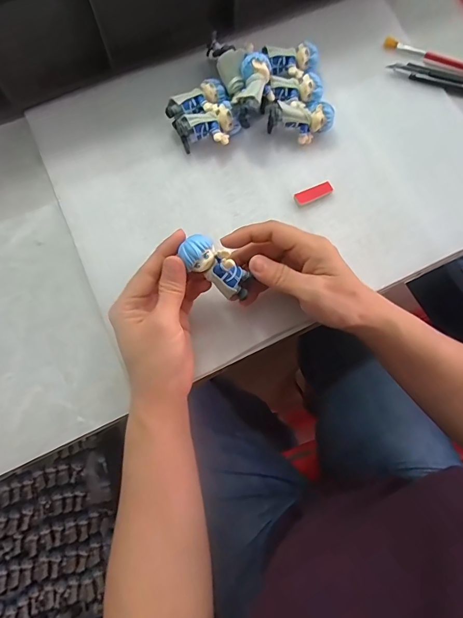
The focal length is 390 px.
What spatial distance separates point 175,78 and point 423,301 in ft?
1.540

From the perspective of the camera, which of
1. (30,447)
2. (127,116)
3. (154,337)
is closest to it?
(154,337)

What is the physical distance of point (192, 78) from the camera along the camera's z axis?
40.4cm

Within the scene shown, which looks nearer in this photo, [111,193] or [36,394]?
[36,394]

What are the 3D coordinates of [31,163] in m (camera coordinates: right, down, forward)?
(-0.194, -0.142, 0.380)

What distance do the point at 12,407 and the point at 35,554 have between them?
0.820 meters

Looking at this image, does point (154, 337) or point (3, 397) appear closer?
point (154, 337)

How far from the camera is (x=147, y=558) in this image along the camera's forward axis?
27.4 centimetres

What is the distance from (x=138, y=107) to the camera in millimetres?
400

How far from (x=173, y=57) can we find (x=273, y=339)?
0.326 meters

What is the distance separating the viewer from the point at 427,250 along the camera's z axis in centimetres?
36.6

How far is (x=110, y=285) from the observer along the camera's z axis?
346mm

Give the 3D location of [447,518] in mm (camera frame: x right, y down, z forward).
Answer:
(129, 125, 233)

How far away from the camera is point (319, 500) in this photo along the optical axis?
0.403 meters

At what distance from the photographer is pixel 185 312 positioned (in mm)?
325

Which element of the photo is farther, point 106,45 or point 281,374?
point 281,374

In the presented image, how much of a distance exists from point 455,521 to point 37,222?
0.401m

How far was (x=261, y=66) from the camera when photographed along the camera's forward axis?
14.07 inches

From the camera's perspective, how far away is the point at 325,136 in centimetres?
39.4

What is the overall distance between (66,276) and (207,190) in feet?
0.504

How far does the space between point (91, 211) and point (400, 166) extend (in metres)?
0.304

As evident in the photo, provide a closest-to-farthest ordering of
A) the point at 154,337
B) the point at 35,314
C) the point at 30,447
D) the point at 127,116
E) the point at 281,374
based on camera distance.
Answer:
the point at 154,337, the point at 30,447, the point at 35,314, the point at 127,116, the point at 281,374

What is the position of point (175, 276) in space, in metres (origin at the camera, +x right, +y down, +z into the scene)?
(-0.041, -0.024, 0.285)
